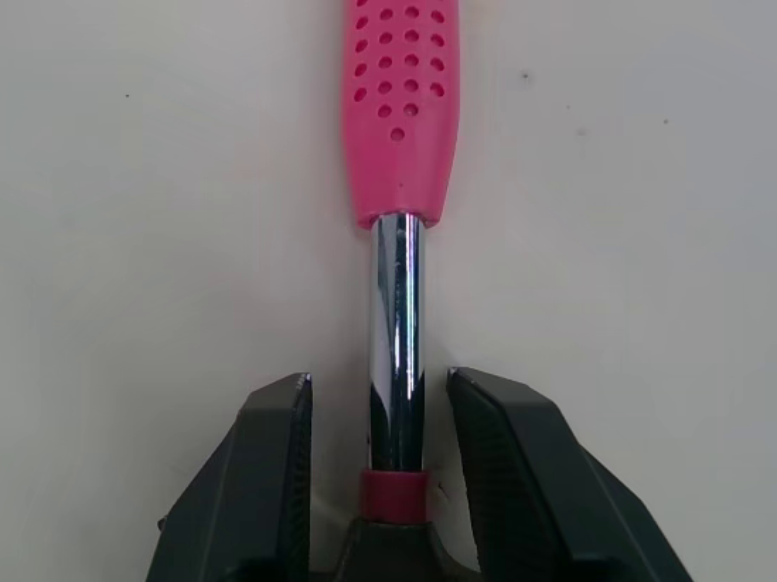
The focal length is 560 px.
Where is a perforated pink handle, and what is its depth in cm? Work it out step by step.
Position in the image: (401, 50)
Edge pixels: (343, 113), (457, 113)
Apparent span = 457 - 343 = 114 px
True span ≈ 2.0 cm
Distance from the camera = focal length · true span / apparent span = 560 · 2.0 / 114 = 9.8 cm
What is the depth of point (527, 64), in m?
0.110
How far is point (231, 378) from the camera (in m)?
0.104
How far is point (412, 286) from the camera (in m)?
0.094
